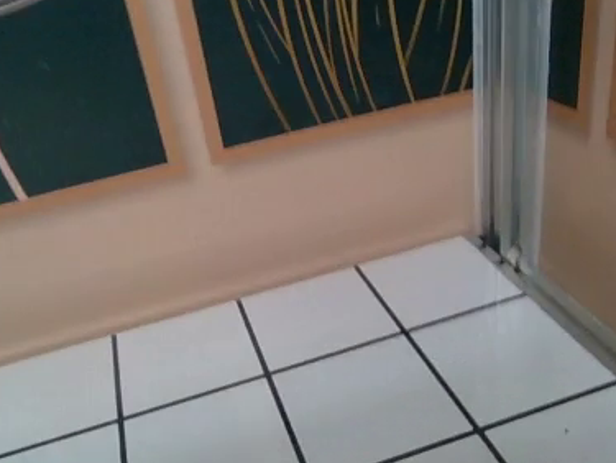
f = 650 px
depth at the metal post at x=508, y=58: 51 centimetres.
the surface at x=181, y=156 rearward offset from the surface at x=455, y=414: 11 centimetres.
estimated depth of the surface at x=462, y=276: 50 centimetres.
the surface at x=140, y=365 range from camera: 46 centimetres.
